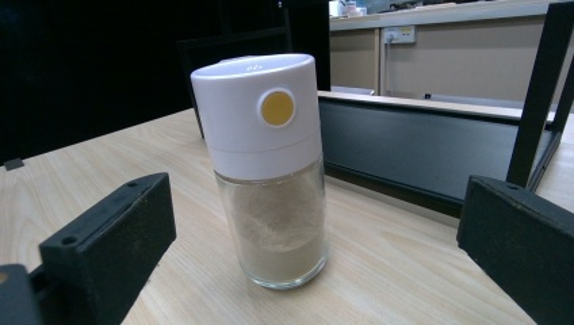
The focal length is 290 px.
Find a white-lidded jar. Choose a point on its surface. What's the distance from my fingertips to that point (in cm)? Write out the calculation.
Where the fingertips would meet: pixel (309, 185), depth ≈ 11.2 cm
White-lidded jar: pixel (256, 91), depth ≈ 11.9 cm
Ahead = object depth − fingertip depth = 11.9 − 11.2 = 0.7 cm
Right of the fingertips ≈ -2.1 cm
Down from the fingertips ≈ -3.8 cm
Distance = √(ahead² + right² + down²) = √(0.7² + (-2.1)² + (-3.8)²) = 4.4 cm
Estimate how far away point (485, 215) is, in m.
0.081
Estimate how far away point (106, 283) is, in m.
0.061
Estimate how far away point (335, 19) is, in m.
1.635
